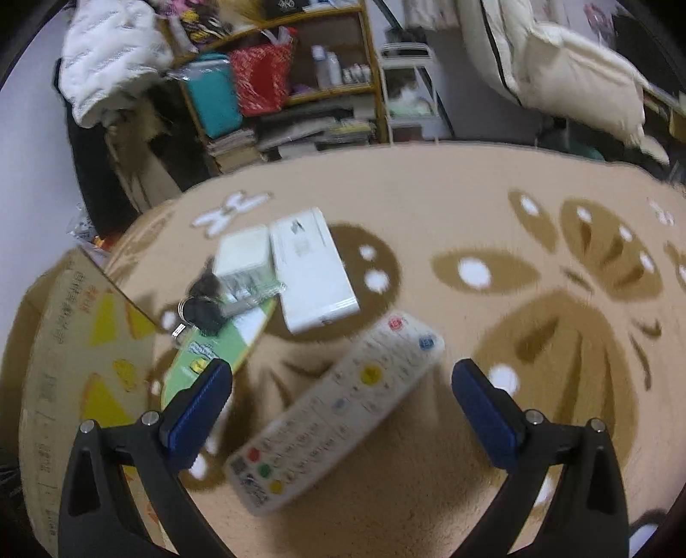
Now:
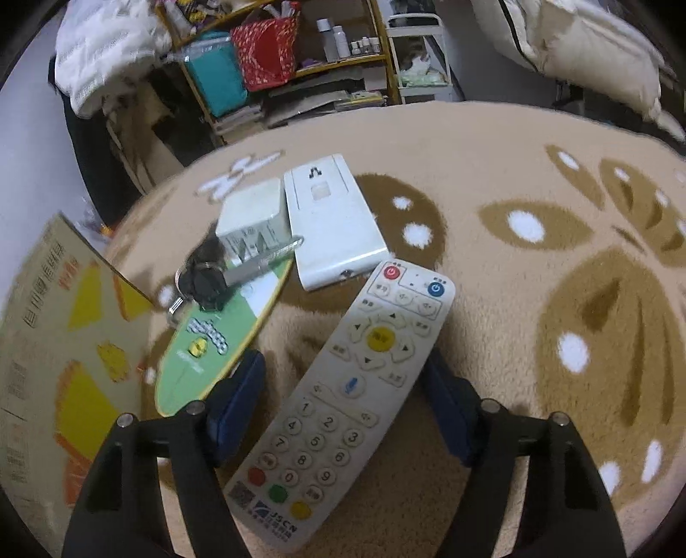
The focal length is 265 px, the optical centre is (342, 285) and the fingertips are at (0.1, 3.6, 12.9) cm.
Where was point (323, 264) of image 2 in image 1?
[305, 312]
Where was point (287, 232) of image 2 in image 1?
[272, 276]
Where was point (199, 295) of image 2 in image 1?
[199, 323]
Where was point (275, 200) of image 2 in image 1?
[262, 247]
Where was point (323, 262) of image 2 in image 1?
[304, 310]
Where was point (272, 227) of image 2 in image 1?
[260, 271]
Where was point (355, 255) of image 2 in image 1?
[330, 304]
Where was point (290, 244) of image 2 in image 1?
[274, 288]
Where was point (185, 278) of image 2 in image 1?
[187, 308]
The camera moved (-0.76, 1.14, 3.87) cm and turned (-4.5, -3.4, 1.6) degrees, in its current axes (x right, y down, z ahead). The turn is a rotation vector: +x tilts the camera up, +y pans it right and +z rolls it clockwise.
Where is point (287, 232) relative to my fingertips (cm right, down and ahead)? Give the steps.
In image 1: (272, 276)
Lens distortion: small
Corrected for the turn = (272, 276) rotated by (4.5, 3.4, -1.6) degrees = (288, 257)
Shift in y = 257 − 232 = 25 px
Pixels from centre = 257 − 285 = -28 px
Depth = (focal length × move down − pixels from centre × move ahead) / shift = (265 × 1.14 − (-28) × 3.87) / 25 = (302.1 − (-108.36)) / 25 = 410.46 / 25 = 16.4 cm
Right of the camera ≈ -3.5 cm
Down from the camera ≈ -3.4 cm
From the fingertips = (right, down, depth) − fingertips = (-3.5, -3.4, 16.4) − (0.1, 3.6, 12.9) = (-3.6, -7.0, 3.5) cm
Between the fingers? no
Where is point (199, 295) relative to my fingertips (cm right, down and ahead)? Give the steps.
In image 1: (199, 323)
Lens distortion: too large to triangulate
Depth by eye ≈ 13.9 cm
Right of the camera ≈ -8.4 cm
Down from the camera ≈ 0.6 cm
From the fingertips = (right, down, depth) − fingertips = (-8.4, 0.6, 13.9) − (0.1, 3.6, 12.9) = (-8.5, -3.0, 1.0) cm
Between the fingers? no
